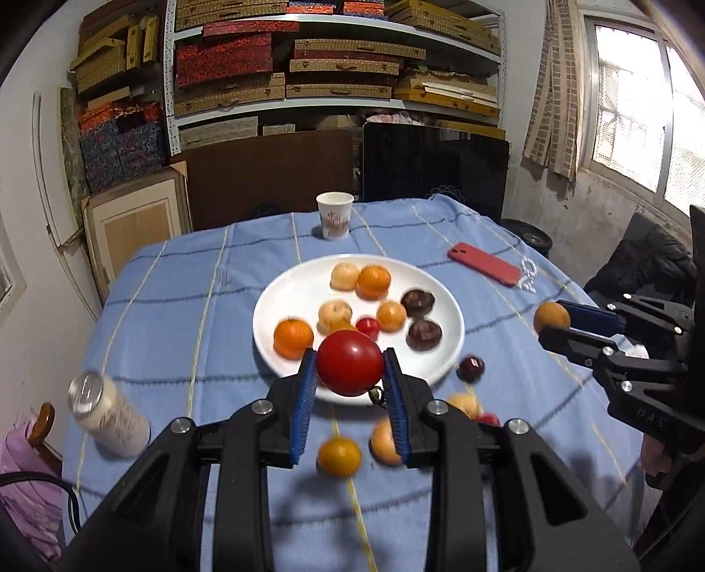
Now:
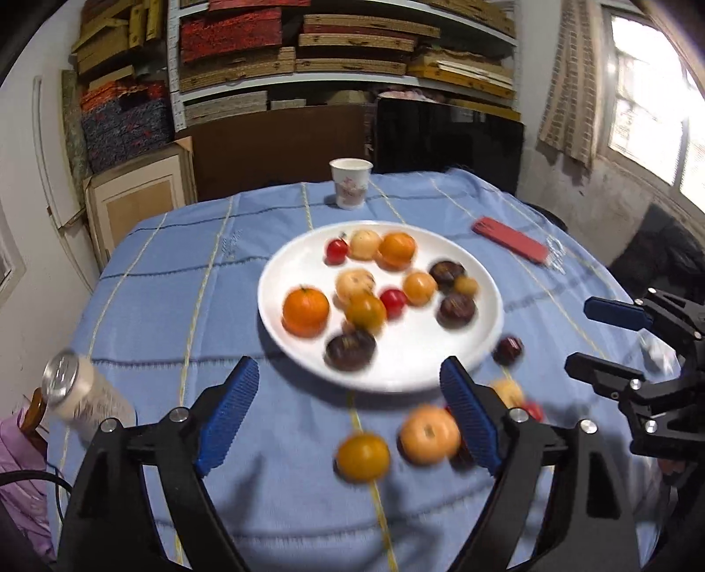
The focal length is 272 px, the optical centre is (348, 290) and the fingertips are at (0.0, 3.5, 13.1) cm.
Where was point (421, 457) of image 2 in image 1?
[388, 458]
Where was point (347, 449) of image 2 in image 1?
[326, 450]
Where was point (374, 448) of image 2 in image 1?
[348, 449]
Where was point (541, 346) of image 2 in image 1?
[505, 363]
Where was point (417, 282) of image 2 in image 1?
[388, 310]
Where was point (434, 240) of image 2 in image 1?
[407, 271]
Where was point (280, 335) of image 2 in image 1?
[272, 358]
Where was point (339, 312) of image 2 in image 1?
[321, 337]
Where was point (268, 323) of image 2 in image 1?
[262, 347]
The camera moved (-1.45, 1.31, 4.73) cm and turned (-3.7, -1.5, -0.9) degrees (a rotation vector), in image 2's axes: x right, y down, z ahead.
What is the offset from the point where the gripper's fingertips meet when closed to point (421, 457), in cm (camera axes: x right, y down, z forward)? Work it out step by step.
In image 1: (388, 458)
Lens distortion: too large to triangulate
Estimated depth ≈ 15.7 cm
Right of the camera ≈ 5.0 cm
Down from the camera ≈ 11.6 cm
Offset = (right, down, depth) - fingertips = (5.0, 11.6, 15.7) - (0.0, 3.5, 13.1) = (5.0, 8.1, 2.6) cm
Between the fingers? no
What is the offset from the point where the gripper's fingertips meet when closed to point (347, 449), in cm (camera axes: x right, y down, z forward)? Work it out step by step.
In image 1: (326, 450)
Lens distortion: too large to triangulate
Estimated depth ≈ 15.6 cm
Right of the camera ≈ -0.1 cm
Down from the camera ≈ 10.5 cm
Offset = (right, down, depth) - fingertips = (-0.1, 10.5, 15.6) - (0.0, 3.5, 13.1) = (-0.1, 7.0, 2.5) cm
Between the fingers? no
